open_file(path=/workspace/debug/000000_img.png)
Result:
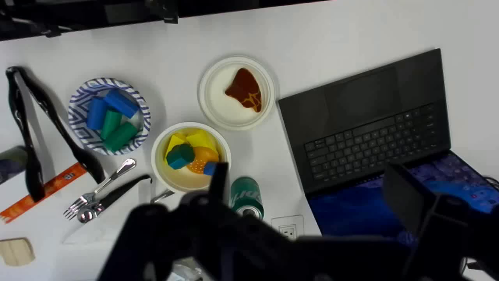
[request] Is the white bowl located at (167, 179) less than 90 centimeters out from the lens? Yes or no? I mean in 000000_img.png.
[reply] Yes.
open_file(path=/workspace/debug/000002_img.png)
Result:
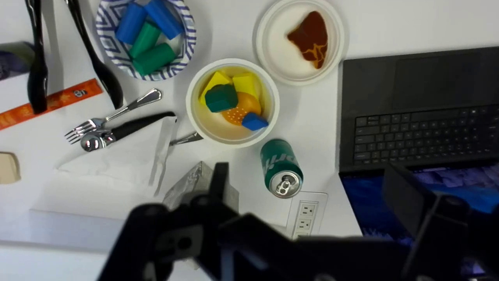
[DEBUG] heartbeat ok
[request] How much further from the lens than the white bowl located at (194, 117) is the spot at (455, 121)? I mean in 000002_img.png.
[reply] About 8.6 centimeters.
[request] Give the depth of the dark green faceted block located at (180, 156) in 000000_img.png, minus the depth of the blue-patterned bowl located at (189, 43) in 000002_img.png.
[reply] 9.3 centimeters.
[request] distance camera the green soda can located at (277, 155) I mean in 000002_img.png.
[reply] About 51.0 centimeters.
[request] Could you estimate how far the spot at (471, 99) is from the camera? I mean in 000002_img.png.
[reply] About 55.5 centimeters.
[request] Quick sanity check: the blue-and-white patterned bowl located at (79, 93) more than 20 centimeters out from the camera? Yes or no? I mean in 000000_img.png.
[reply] Yes.
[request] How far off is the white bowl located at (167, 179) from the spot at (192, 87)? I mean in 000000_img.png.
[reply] About 19.5 centimeters.
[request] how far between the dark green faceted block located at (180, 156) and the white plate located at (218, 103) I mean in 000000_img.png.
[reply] About 13.5 centimeters.
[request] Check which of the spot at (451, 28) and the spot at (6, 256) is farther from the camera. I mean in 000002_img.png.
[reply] The spot at (6, 256).
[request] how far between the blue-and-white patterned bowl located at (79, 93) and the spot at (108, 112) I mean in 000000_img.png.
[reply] About 5.7 centimeters.
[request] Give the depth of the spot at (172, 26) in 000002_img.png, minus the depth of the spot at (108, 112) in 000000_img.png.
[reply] -9.9 centimeters.
